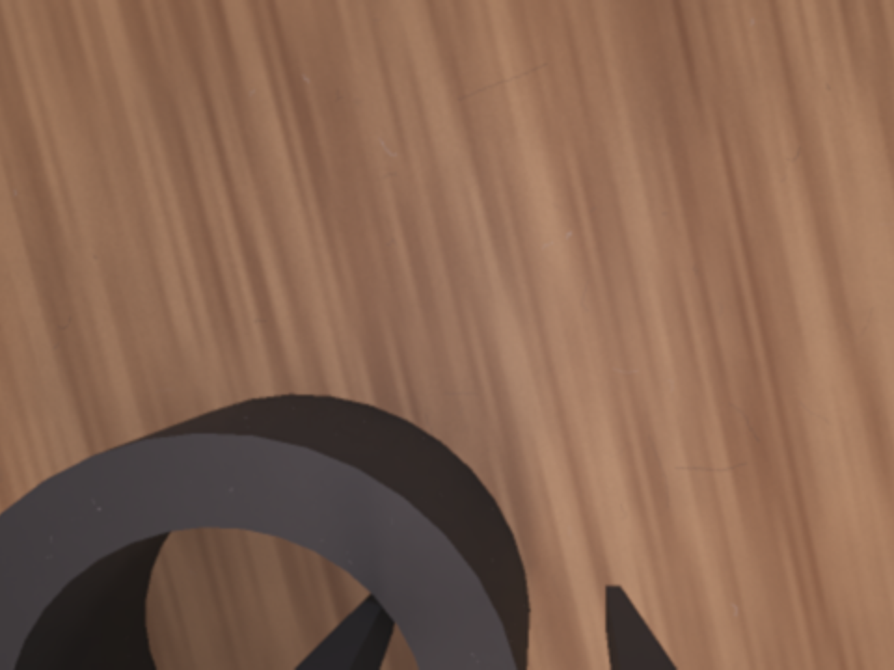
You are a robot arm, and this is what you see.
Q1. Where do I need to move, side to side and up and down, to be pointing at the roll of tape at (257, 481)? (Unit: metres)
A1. left by 0.041 metres, then up by 0.028 metres

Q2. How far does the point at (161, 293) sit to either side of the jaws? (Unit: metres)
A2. left by 0.082 metres

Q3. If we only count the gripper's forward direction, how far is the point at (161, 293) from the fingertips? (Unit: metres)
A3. 0.041 metres

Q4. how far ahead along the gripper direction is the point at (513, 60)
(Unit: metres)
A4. 0.045 metres

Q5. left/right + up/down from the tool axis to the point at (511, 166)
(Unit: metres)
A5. right by 0.001 metres, then up by 0.086 metres

